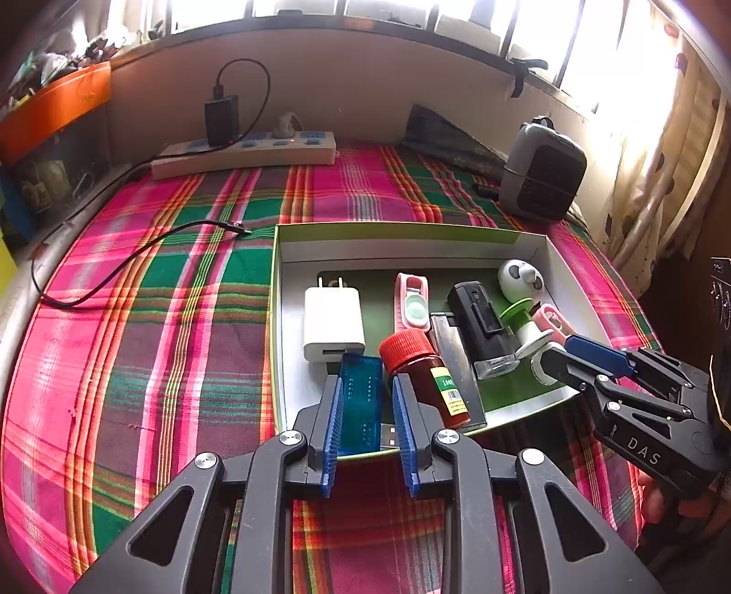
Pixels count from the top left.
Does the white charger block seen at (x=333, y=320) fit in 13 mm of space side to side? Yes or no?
No
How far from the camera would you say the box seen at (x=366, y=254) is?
About 206 mm.
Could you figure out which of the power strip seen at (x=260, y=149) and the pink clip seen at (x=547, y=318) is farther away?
That's the power strip.
